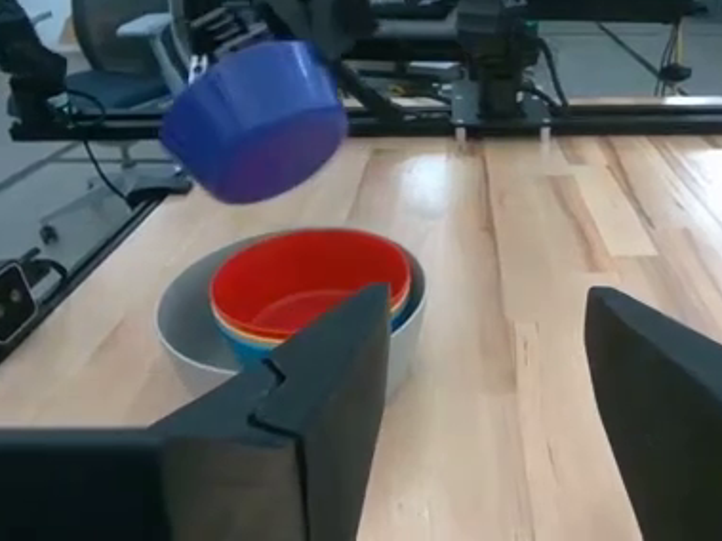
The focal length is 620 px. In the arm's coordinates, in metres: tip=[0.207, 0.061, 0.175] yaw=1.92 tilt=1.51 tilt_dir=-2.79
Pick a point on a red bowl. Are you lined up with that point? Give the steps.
Red bowl: pixel (311, 284)
Spot straight below the gripper: below the image
Error right in the image ≈ -0.101 m
Error up in the image ≈ 0.268 m
Image right, in the arm's axes = (cos(yaw), sin(yaw)) = (cos(1.92), sin(1.92)) = (-0.342, 0.940)
Image up, in the arm's axes = (-sin(yaw), cos(yaw)) = (-0.940, -0.342)
Move = error right * image right + error up * image up = -0.101 * (-0.342, 0.940) + 0.268 * (-0.940, -0.342) = (-0.217, -0.187) m
Goal = tip + move = (0.207, 0.061) + (-0.217, -0.187) = (-0.010, -0.126) m
Distance to move = sqrt((-0.217)^2 + (-0.187)^2) = 0.286 m
Lined up (within 0.02 m)? 0.286 >= 0.02, so no
